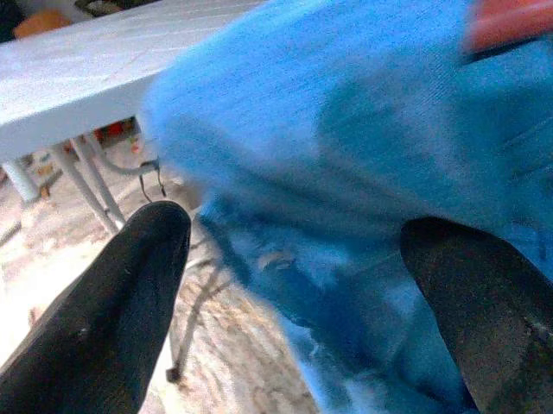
**Pick the farther one: the point at 211,156 or the point at 276,276.**
point at 276,276

**From this vantage point, how far off is the point at 456,267, in centimeters? Roughly is fine. Digits only.**
8

**From the viewpoint of this shot, is the point at 428,28 under 3 cm away? Yes or no?**
No

